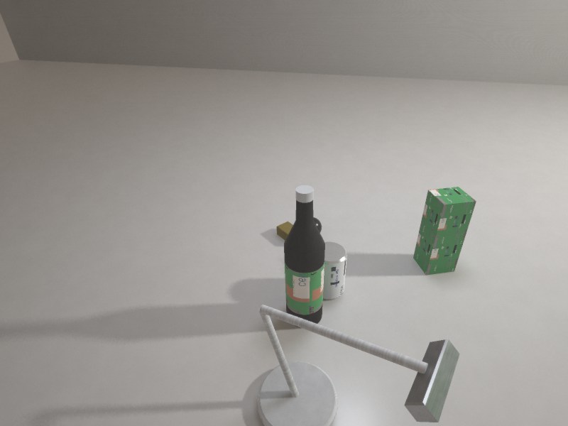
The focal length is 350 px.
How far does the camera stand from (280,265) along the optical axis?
2.851 ft

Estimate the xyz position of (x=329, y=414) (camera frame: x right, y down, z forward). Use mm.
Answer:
(72, 316, 543)

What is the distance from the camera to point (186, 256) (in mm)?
910

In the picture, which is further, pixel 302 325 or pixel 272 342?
pixel 272 342

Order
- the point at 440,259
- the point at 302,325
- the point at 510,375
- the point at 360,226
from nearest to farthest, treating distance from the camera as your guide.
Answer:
the point at 302,325 → the point at 510,375 → the point at 440,259 → the point at 360,226

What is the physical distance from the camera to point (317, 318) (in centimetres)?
70.5

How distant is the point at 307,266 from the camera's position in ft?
2.02

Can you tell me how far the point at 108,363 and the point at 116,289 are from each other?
204 millimetres

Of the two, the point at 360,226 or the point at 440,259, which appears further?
the point at 360,226

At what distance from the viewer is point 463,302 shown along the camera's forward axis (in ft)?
2.46

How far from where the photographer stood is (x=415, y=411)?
343 millimetres

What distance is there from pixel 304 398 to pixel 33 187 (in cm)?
126.2

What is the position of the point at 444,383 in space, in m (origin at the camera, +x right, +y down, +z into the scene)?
(0.167, 0.177, 0.359)

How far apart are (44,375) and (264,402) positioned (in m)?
0.41

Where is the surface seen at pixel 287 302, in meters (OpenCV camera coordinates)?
(0.006, 0.182, 0.699)

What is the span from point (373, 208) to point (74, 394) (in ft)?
2.86

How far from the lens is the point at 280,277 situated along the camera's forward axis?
834 millimetres

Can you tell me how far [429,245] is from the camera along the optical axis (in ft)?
2.61

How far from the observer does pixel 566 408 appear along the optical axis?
557mm

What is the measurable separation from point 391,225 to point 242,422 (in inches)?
26.00

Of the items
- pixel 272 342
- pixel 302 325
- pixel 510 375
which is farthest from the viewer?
pixel 510 375

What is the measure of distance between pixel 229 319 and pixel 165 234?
38.7 cm

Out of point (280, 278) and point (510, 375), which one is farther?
point (280, 278)
